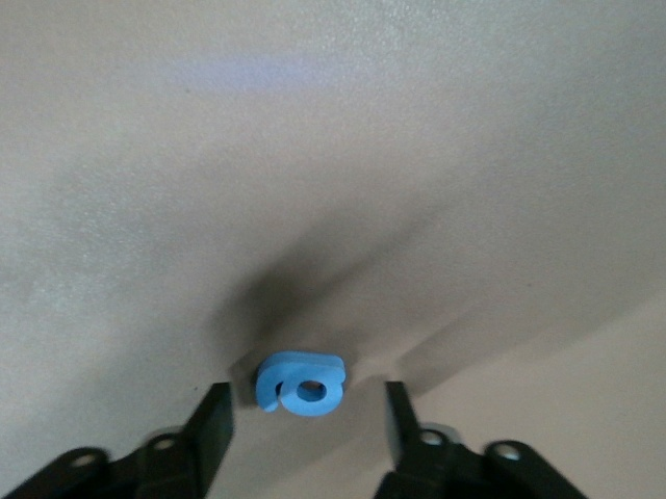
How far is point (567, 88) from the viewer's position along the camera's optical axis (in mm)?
130

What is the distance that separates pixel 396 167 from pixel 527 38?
5.6 cm

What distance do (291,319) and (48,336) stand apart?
9.0cm

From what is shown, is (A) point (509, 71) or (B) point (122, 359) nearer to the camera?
(A) point (509, 71)

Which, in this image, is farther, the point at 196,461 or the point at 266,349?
the point at 266,349

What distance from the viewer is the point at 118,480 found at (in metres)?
0.104

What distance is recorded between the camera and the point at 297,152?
0.132 meters

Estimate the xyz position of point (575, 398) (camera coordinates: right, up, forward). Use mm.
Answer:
(103, -63, 170)

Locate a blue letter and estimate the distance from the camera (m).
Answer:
(302, 383), 0.157 m

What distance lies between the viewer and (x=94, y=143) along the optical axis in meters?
0.127

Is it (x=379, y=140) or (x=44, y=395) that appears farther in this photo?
(x=44, y=395)

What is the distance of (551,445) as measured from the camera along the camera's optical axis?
17.8 cm

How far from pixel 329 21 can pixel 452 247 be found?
8.5cm

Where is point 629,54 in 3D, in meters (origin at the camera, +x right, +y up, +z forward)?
(0.094, 0.063, 0.128)

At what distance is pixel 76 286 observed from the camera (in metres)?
0.142

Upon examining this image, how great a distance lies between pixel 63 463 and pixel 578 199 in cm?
17.6

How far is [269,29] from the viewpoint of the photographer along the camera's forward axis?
12.0 cm

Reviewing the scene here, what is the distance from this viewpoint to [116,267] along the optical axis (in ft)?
0.461
